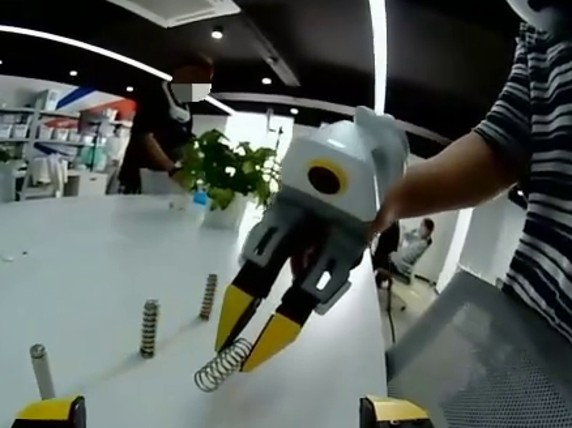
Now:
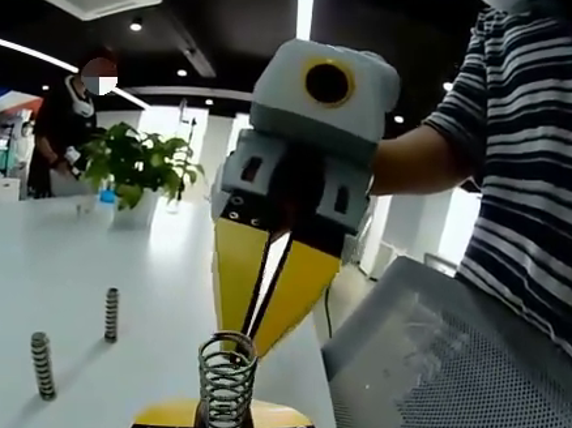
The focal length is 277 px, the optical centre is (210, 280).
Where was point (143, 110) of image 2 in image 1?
[228, 115]
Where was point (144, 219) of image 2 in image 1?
[233, 221]
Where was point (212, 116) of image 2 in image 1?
[297, 125]
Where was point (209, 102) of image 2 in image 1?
[294, 111]
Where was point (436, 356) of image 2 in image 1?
[481, 364]
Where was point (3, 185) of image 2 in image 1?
[89, 179]
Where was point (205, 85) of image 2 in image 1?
[289, 94]
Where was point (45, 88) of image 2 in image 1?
[129, 89]
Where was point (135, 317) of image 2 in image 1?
hidden
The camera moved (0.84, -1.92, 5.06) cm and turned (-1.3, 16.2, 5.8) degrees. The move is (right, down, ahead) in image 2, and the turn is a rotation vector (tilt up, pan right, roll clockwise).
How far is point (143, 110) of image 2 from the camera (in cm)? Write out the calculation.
Same point in image 1: (228, 115)
Lens distortion: too large to triangulate
Depth: about 401.7 cm
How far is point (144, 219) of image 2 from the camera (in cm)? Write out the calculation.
Same point in image 1: (233, 221)
Lens distortion: small
Corrected for the turn = (233, 221) rotated by (1.3, -16.2, -5.8) degrees = (147, 215)
Shift in y = 215 - 219 = -4 px, too small to triangulate
Depth: about 80.7 cm
